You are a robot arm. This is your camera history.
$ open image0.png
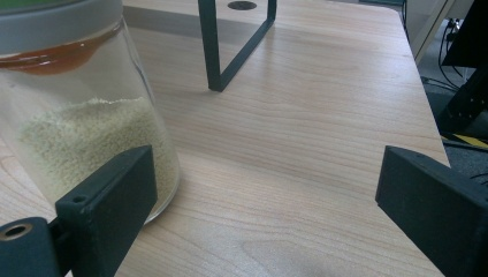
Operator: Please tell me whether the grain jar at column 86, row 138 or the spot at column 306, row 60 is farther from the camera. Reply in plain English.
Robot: Out of the grain jar at column 86, row 138 and the spot at column 306, row 60, the one further from the camera is the spot at column 306, row 60.
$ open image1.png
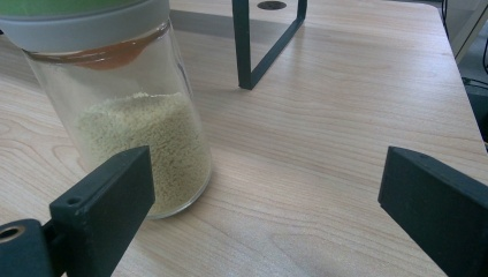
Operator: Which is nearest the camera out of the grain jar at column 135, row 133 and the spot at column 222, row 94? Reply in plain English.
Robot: From the camera's viewpoint, the closer of the grain jar at column 135, row 133 and the spot at column 222, row 94 is the grain jar at column 135, row 133.
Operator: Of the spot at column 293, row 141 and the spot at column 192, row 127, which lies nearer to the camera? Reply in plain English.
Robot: Of the spot at column 293, row 141 and the spot at column 192, row 127, the one in front from the camera's view is the spot at column 192, row 127.
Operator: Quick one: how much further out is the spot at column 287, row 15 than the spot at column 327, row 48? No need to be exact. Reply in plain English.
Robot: The difference in camera distance, the spot at column 287, row 15 minus the spot at column 327, row 48, is 5 cm.
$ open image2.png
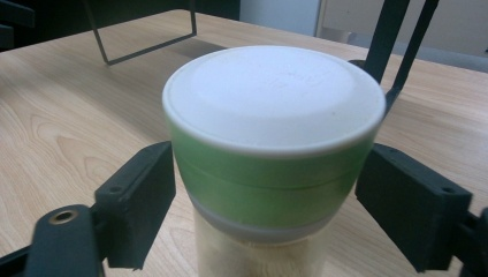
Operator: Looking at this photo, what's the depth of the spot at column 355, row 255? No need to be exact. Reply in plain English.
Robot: The estimated depth of the spot at column 355, row 255 from the camera is 17 cm.
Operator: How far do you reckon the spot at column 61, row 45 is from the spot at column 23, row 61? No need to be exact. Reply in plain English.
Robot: The spot at column 61, row 45 and the spot at column 23, row 61 are 9 cm apart.
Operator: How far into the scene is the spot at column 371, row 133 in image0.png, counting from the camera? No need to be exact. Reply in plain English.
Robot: The camera's distance to the spot at column 371, row 133 in image0.png comes out to 14 cm.
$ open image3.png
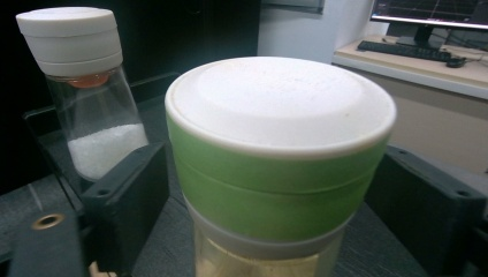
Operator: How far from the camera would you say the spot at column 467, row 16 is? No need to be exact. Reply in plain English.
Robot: Looking through the camera, the spot at column 467, row 16 is about 115 cm away.
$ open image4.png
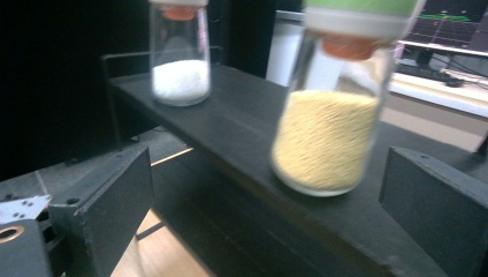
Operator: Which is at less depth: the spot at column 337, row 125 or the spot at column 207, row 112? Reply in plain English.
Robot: Out of the spot at column 337, row 125 and the spot at column 207, row 112, closest to the camera is the spot at column 337, row 125.
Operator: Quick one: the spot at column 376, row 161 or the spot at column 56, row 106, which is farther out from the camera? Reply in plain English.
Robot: Of the spot at column 56, row 106 and the spot at column 376, row 161, the one farther from the camera is the spot at column 56, row 106.
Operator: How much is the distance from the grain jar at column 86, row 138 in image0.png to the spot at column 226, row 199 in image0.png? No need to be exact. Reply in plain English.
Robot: Going straight from the grain jar at column 86, row 138 in image0.png to the spot at column 226, row 199 in image0.png covers 6 cm.
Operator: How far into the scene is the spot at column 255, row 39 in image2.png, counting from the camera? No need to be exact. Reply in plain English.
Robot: The spot at column 255, row 39 in image2.png appears at a camera distance of 52 cm.
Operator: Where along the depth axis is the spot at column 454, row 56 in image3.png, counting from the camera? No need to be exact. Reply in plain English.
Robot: The z-distance from the camera to the spot at column 454, row 56 in image3.png is 114 cm.
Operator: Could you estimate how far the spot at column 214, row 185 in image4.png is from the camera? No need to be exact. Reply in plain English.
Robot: The scene depth at the spot at column 214, row 185 in image4.png is 39 cm.
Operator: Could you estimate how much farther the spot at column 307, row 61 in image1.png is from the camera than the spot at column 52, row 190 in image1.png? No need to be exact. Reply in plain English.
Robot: How much farther the spot at column 307, row 61 in image1.png is than the spot at column 52, row 190 in image1.png from the camera: 8 cm.
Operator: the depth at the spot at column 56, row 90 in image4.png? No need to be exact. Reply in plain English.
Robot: The spot at column 56, row 90 in image4.png lies at roughly 119 cm from the camera.
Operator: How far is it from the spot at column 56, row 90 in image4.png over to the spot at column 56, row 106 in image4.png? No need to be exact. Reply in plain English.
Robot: The real-world distance between the spot at column 56, row 90 in image4.png and the spot at column 56, row 106 in image4.png is approximately 8 cm.
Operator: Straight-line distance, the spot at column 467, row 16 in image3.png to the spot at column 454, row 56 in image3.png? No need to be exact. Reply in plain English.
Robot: Between the spot at column 467, row 16 in image3.png and the spot at column 454, row 56 in image3.png, the distance is 19 cm.
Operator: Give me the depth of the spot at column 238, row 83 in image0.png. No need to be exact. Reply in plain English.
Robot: The spot at column 238, row 83 in image0.png sits 17 cm from the camera.
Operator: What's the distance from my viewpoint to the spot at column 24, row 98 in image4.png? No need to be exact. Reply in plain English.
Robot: The scene depth at the spot at column 24, row 98 in image4.png is 114 cm.
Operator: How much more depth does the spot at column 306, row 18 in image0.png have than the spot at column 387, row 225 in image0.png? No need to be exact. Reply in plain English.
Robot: The camera's distance to the spot at column 306, row 18 in image0.png is greater than its distance to the spot at column 387, row 225 in image0.png by 17 cm.
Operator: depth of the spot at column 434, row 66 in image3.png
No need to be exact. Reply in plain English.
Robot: The scene depth at the spot at column 434, row 66 in image3.png is 107 cm.
